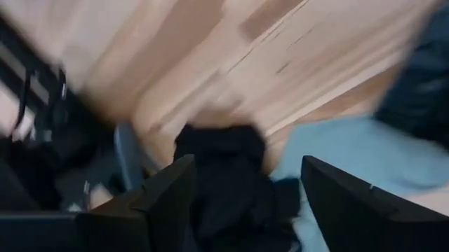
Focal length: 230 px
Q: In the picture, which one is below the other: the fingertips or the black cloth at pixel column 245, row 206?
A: the black cloth at pixel column 245, row 206
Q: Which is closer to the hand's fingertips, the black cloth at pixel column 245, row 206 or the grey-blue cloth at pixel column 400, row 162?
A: black cloth
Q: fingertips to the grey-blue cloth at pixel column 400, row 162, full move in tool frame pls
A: right: 15.8 cm; down: 5.0 cm; forward: 9.8 cm
